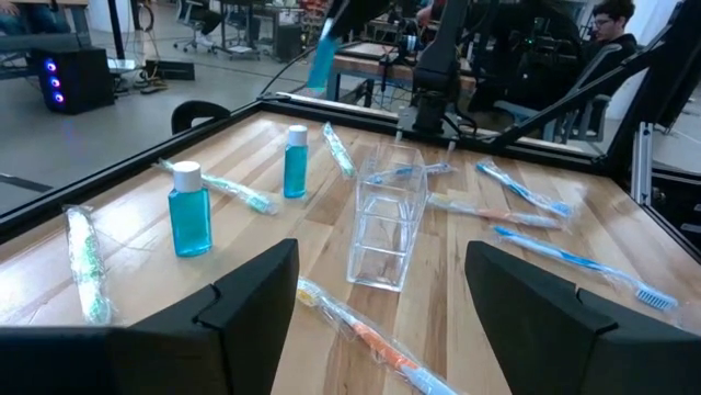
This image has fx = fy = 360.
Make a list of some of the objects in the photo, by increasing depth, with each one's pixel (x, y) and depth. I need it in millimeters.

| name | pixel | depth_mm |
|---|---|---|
| wrapped toothbrush | [389, 351] | 268 |
| wrapped toothbrush | [85, 259] | 310 |
| blue liquid bottle | [188, 202] | 317 |
| wrapped toothbrush | [646, 294] | 357 |
| wrapped toothbrush | [257, 201] | 426 |
| blue liquid bottle | [296, 153] | 438 |
| wrapped toothbrush | [440, 201] | 506 |
| wrapped toothbrush | [346, 165] | 565 |
| wrapped toothbrush | [439, 168] | 615 |
| wrapped toothbrush | [489, 167] | 636 |

